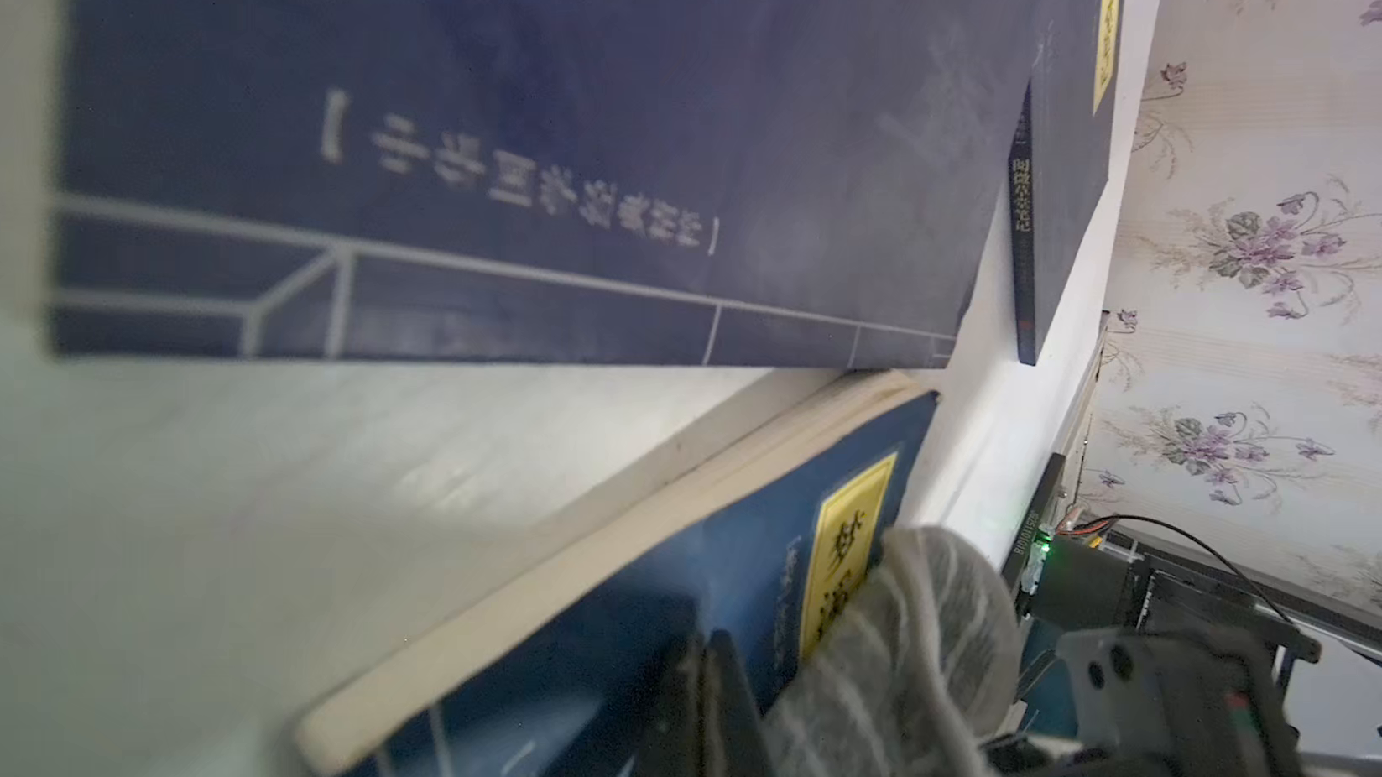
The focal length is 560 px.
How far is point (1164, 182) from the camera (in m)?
0.574
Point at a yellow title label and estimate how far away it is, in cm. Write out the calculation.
Location: (849, 512)
Edge pixels: (815, 645), (861, 472)
Size in pixels = sqrt((861 - 815)**2 + (645 - 472)**2) = 179 px
Real size ~ 4.3 cm
Depth = focal length * real size / size in pixels = 560 * 4.3 / 179 = 13.5 cm
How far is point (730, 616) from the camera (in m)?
0.101
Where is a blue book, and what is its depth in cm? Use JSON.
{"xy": [591, 103], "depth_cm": 5.3}
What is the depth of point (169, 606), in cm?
4.9
